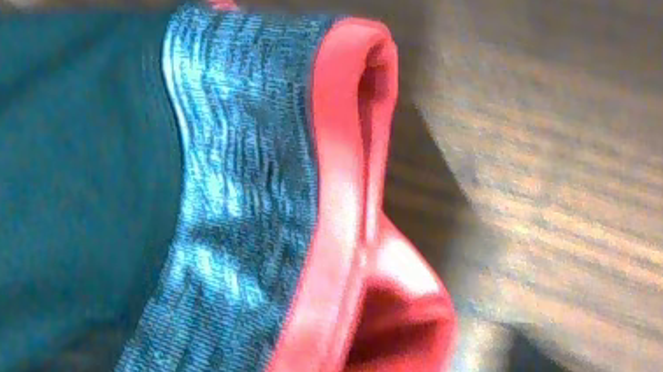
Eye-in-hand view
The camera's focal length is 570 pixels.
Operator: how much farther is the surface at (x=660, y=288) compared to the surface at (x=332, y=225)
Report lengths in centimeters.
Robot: 4.9 centimeters
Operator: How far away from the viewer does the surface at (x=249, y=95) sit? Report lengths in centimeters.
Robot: 11.2 centimeters
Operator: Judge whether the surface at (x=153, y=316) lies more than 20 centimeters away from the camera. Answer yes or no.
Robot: no
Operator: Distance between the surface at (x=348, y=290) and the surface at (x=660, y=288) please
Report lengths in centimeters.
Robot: 10.1 centimeters
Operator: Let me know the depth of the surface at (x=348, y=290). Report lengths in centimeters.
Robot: 11.8 centimeters
